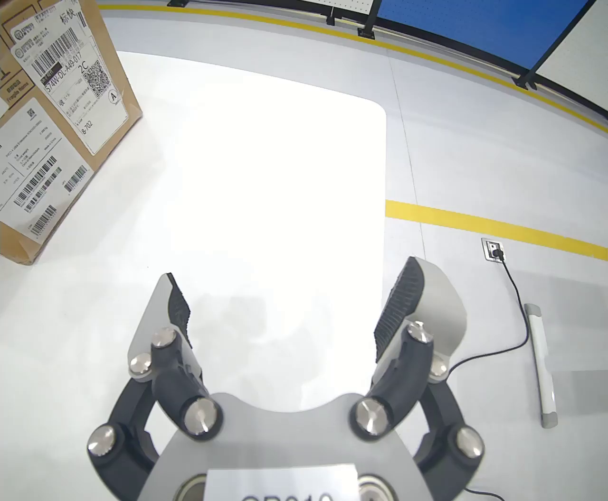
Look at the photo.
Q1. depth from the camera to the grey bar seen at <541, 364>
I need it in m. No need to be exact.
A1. 0.82 m.

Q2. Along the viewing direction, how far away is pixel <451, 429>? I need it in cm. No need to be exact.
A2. 7 cm.

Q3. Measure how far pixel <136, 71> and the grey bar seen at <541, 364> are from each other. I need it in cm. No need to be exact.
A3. 150 cm.

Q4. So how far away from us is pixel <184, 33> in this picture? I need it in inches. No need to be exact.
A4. 56 in.

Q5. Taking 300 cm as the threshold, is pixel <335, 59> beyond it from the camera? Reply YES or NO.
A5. NO.

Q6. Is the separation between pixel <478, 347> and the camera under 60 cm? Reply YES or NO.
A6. NO.

